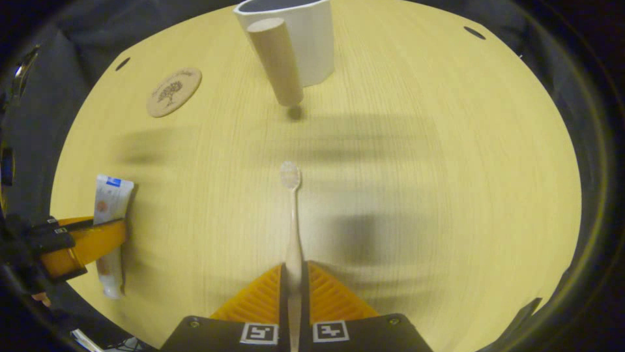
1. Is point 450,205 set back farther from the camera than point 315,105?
No
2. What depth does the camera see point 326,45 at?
I'd say 15.3 centimeters.
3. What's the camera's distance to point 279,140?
Roughly 17.7 centimeters from the viewpoint.
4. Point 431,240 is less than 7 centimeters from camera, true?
No
